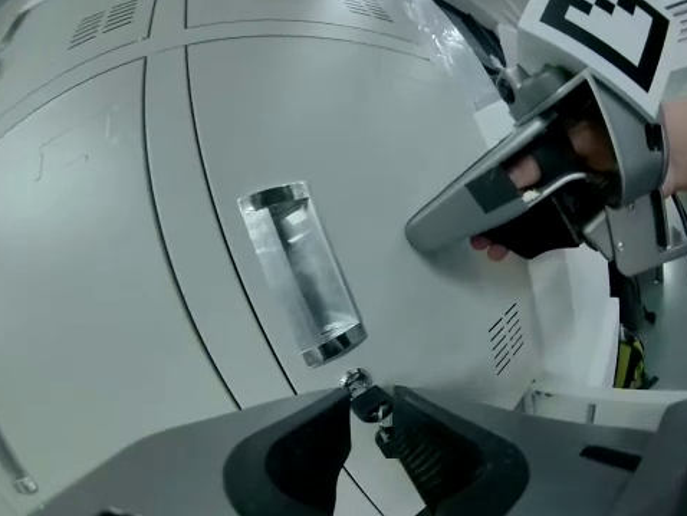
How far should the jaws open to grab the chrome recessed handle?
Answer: 4.2 centimetres
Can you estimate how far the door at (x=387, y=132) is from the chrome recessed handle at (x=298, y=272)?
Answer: 13.6 centimetres
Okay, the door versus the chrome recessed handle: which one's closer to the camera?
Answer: the chrome recessed handle
